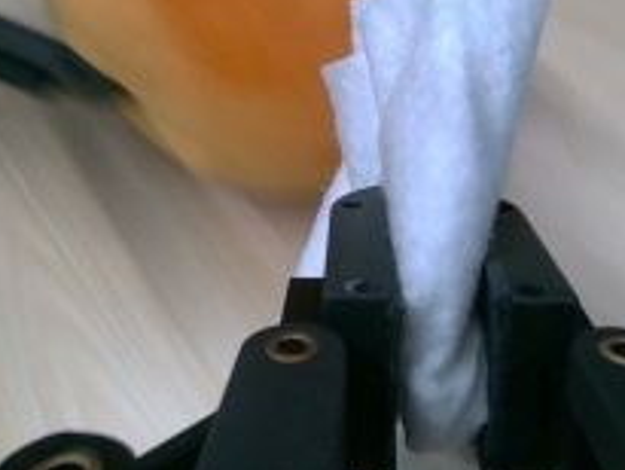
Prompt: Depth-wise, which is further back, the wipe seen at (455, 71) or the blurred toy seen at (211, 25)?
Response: the blurred toy

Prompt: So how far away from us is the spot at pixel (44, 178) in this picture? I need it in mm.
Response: 271 mm

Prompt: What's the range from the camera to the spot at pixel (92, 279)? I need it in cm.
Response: 23.6 cm

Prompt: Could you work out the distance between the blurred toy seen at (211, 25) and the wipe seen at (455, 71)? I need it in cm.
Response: 9.4 cm

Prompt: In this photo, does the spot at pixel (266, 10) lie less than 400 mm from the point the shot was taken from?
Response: yes

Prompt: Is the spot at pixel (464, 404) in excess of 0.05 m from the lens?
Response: yes

